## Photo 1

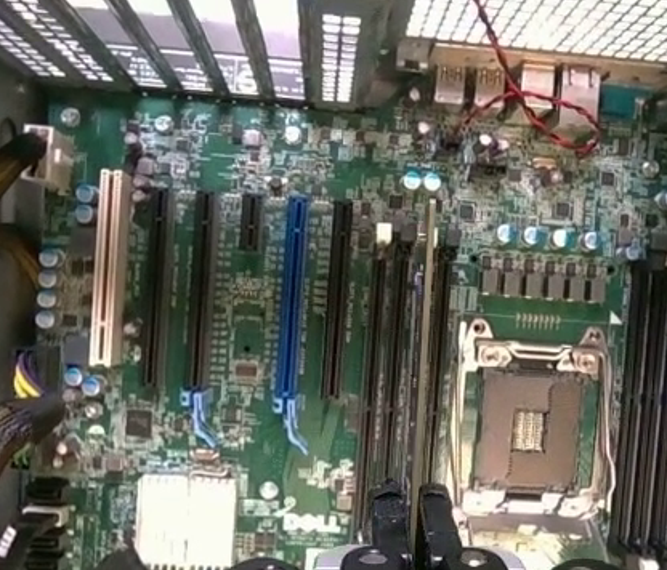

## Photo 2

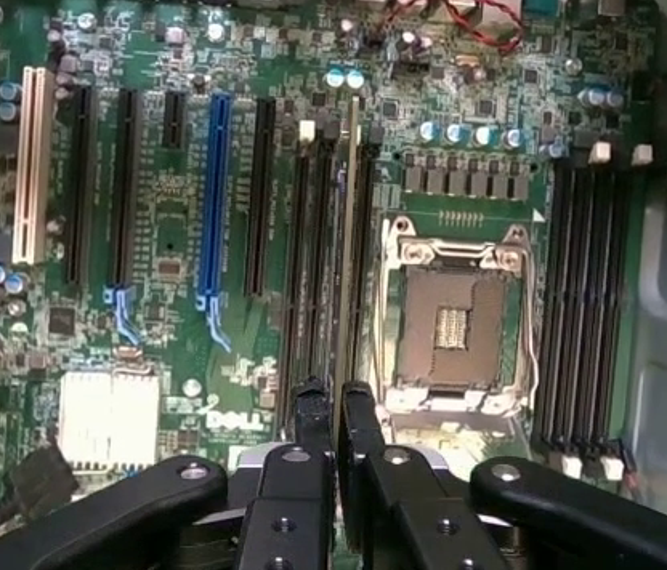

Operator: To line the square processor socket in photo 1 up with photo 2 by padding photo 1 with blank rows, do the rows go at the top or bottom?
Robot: bottom
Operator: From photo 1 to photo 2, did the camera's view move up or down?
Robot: down
